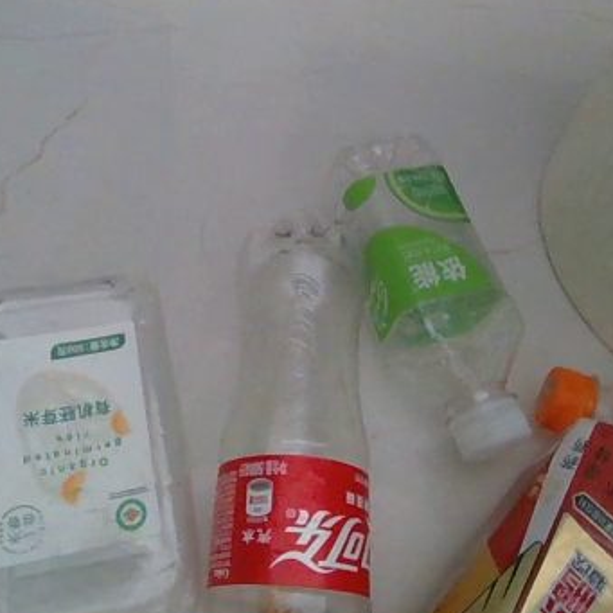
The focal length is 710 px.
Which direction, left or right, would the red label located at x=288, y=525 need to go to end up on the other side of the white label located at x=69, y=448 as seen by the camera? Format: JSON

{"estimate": "left"}

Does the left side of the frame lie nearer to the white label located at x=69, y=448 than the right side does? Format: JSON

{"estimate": "yes"}

